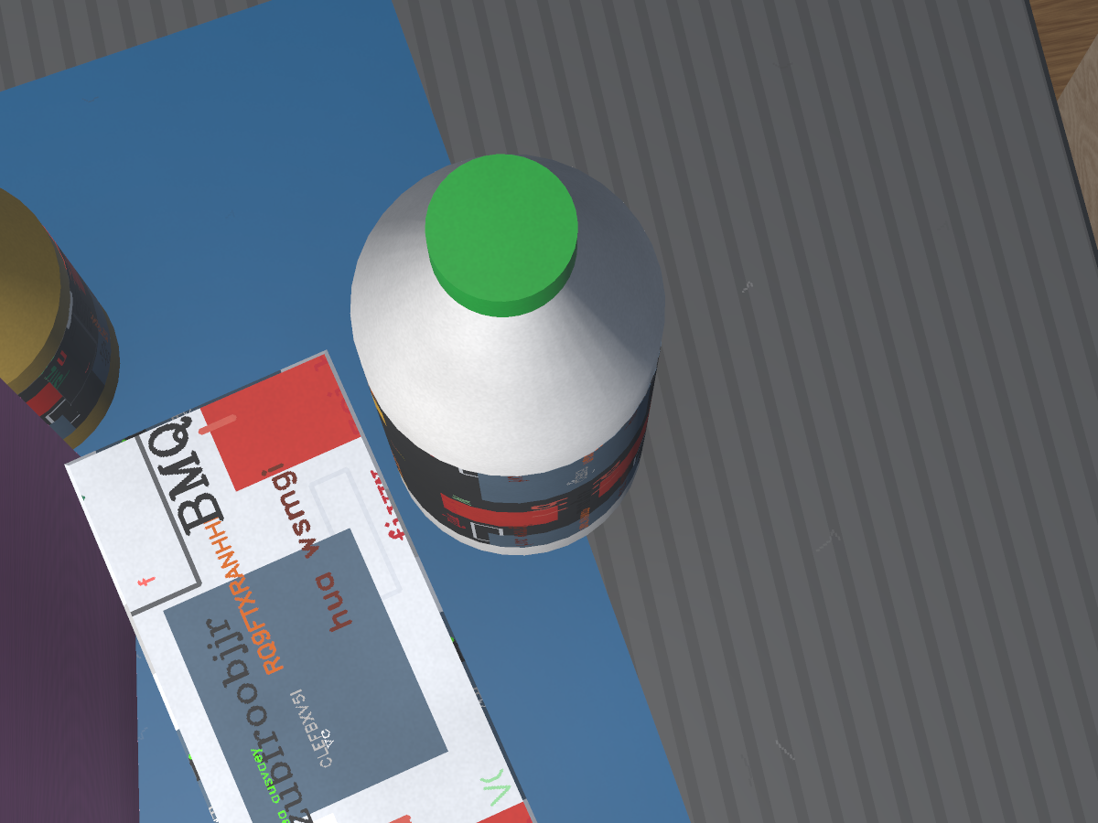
Pixel (430, 165) to the bottle near (511, 347), how far?
20.3 centimetres
how far pixel (402, 387) from pixel (337, 525)
6.7 centimetres
i need the depth for the bottle near (511, 347)
52.2 centimetres
Pixel (153, 437) to pixel (401, 413), how far?
7.7 centimetres
Next, the distance between pixel (857, 302) and pixel (521, 238).
23.0 centimetres
I'd like the distance from the camera to pixel (430, 165).
71.4 centimetres
Guess how far pixel (337, 525) is from the lens.
48.5 centimetres
